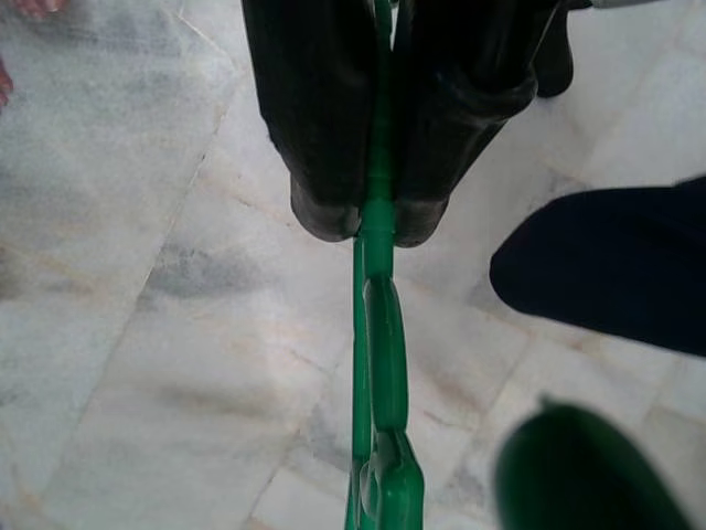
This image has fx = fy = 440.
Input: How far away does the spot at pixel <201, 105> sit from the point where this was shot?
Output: 0.603 metres, roughly.
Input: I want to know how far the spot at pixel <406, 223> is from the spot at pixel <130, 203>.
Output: It comes to 0.642 metres.
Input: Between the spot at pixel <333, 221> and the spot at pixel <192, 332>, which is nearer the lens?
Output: The spot at pixel <333, 221>, I think.
